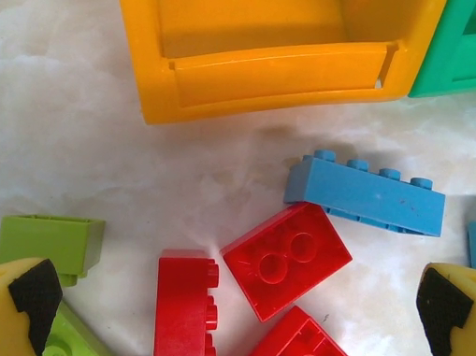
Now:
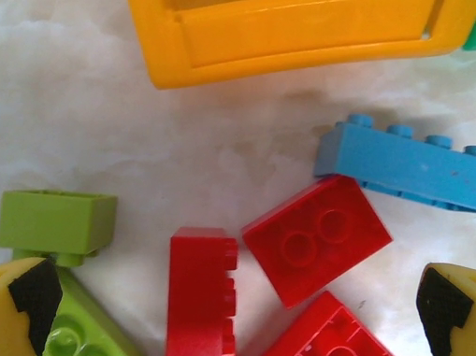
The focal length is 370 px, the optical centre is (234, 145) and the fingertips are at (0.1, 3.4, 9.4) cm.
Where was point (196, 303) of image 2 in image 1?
[182, 318]
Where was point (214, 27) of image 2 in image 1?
[203, 73]
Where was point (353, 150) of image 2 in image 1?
[318, 181]
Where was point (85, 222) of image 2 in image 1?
[80, 245]
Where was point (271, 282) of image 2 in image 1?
[247, 298]
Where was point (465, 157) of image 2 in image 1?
[411, 187]
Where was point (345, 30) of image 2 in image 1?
[313, 79]
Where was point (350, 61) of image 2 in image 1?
[316, 104]
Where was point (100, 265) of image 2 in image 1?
[88, 286]
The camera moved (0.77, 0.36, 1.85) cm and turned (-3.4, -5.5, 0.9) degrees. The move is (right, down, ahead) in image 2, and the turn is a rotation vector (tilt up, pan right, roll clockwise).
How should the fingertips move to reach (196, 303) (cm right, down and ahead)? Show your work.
In image 1: (182, 318)
Lens distortion: small
Corrected for the turn = (182, 318) rotated by (3.4, 5.5, -0.9) degrees = (221, 291)
Shift in x = 221 - 196 = 25 px
Pixels from centre = 221 - 234 = -13 px
Depth = (focal length * move right - pixels from centre * move ahead) / shift = (370 * 0.77 - (-13) * 1.85) / 25 = (284.9 - (-24.05)) / 25 = 308.95 / 25 = 12.4 cm
Right of the camera = (x - centre x) * depth / focal length = (196 - 234) * 12.4 / 370 = -1.3 cm
Down from the camera = (y - centre y) * depth / focal length = (303 - 145) * 12.4 / 370 = 5.3 cm
From the fingertips = (right, down, depth) - fingertips = (-1.3, 5.3, 12.4) - (0.1, 3.4, 9.4) = (-1.4, 1.9, 3.0) cm
Between the fingers? no
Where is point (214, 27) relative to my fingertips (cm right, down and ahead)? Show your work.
In image 1: (203, 73)
Lens distortion: small
Corrected for the turn = (203, 73) rotated by (3.4, 5.5, -0.9) degrees = (237, 50)
Shift in x = 237 - 214 = 23 px
Pixels from centre = 237 - 234 = 3 px
Depth = (focal length * move right - pixels from centre * move ahead) / shift = (370 * 0.77 - 3 * 1.85) / 23 = (284.9 - 5.55) / 23 = 279.35 / 23 = 12.1 cm
Right of the camera = (x - centre x) * depth / focal length = (214 - 234) * 12.1 / 370 = -0.7 cm
Down from the camera = (y - centre y) * depth / focal length = (27 - 145) * 12.1 / 370 = -3.9 cm
From the fingertips = (right, down, depth) - fingertips = (-0.7, -3.9, 12.1) - (0.1, 3.4, 9.4) = (-0.8, -7.3, 2.7) cm
Between the fingers? no
